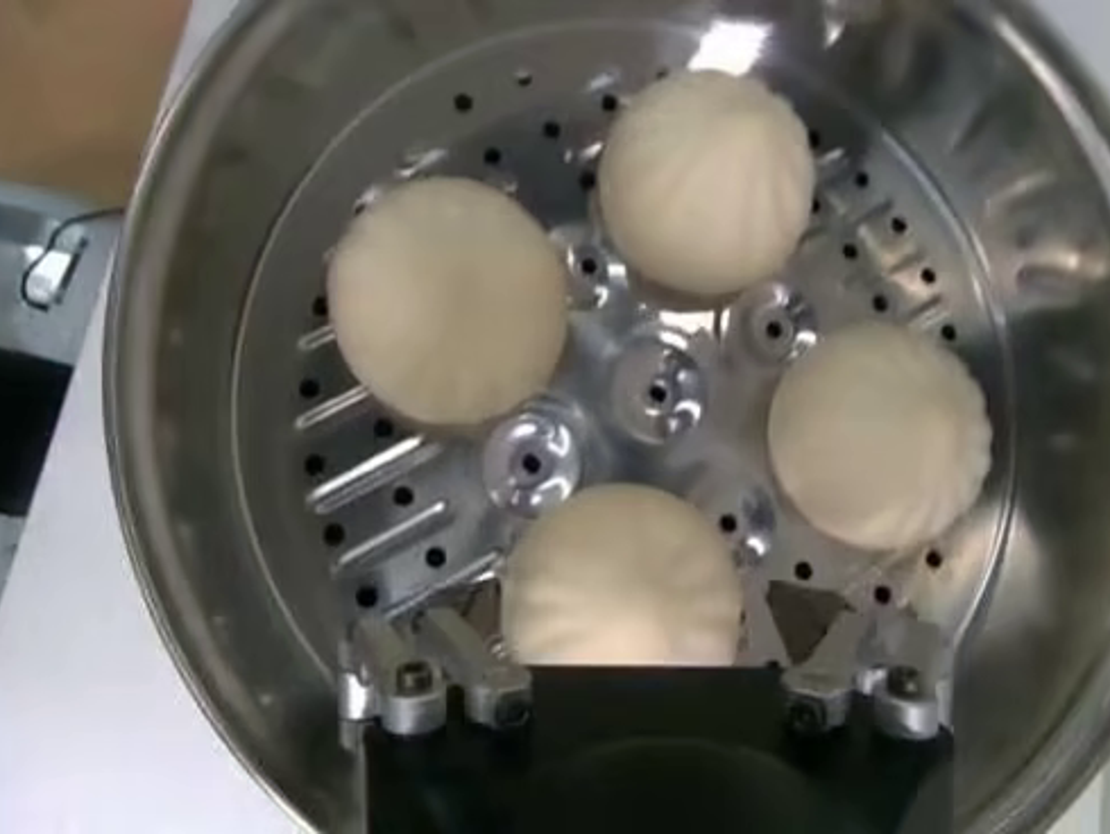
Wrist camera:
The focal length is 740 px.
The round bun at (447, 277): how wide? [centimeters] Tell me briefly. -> Around 7.1 centimeters, I'd say.
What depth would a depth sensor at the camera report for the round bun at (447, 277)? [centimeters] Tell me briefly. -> Maybe 22.0 centimeters.
